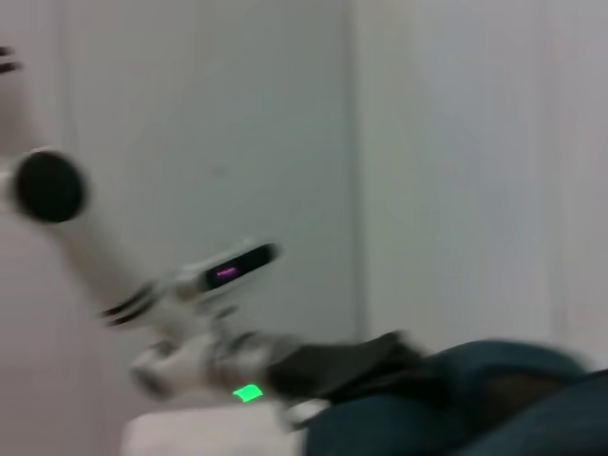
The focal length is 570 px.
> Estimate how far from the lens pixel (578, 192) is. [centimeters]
Roughly 72.8 centimeters.
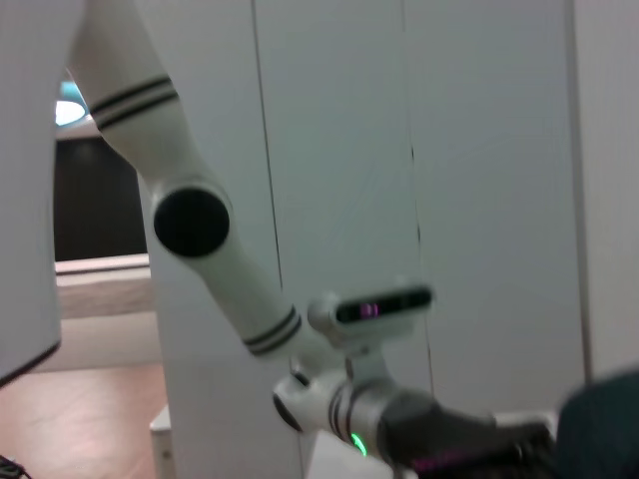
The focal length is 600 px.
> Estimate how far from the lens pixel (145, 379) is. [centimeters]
Roughly 351.1 centimeters.
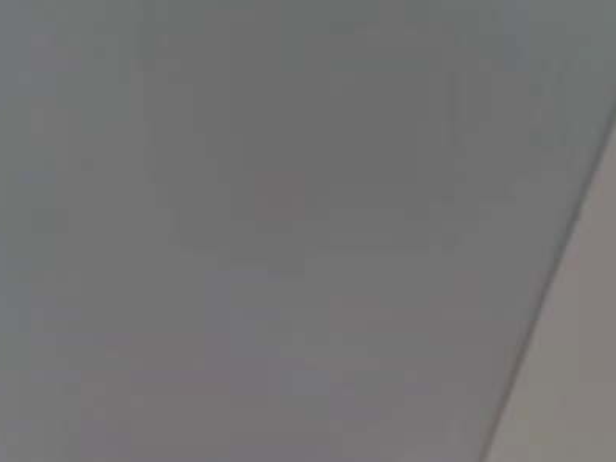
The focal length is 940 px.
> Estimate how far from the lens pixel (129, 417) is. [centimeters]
Roughly 41.8 centimeters.
